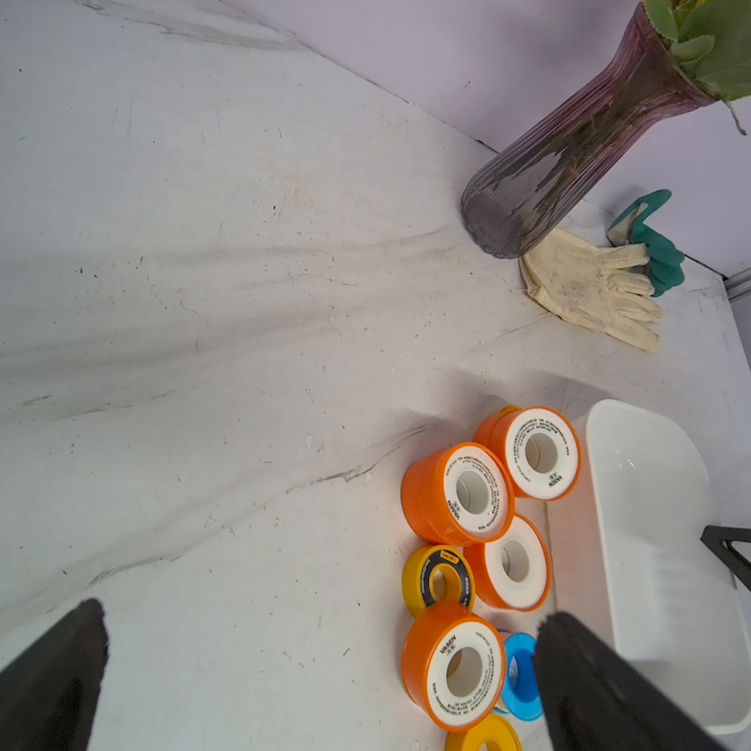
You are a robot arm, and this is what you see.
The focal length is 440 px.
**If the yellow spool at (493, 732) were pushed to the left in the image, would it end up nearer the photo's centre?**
yes

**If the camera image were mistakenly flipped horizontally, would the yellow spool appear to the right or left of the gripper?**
left

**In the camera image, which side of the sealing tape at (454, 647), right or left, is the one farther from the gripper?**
right

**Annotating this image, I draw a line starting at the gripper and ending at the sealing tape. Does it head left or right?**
right

